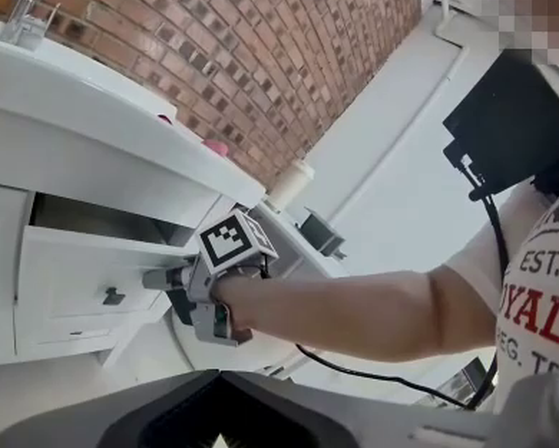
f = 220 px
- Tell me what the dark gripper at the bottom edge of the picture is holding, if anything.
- It doesn't appear to be holding anything.
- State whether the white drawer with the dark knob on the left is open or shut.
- The drawer is open.
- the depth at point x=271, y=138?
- 128.9 cm.
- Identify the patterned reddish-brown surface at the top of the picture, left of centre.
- It is a brick wall.
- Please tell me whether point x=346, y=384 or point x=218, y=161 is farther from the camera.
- Point x=346, y=384.
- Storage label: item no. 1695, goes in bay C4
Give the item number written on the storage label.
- Item no. 1695
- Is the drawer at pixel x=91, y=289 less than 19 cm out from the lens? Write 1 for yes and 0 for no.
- 0
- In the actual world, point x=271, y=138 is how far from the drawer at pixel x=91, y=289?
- 122.2 cm.
